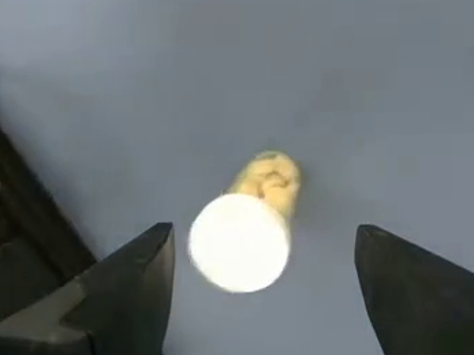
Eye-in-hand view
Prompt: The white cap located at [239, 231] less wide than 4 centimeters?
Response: yes

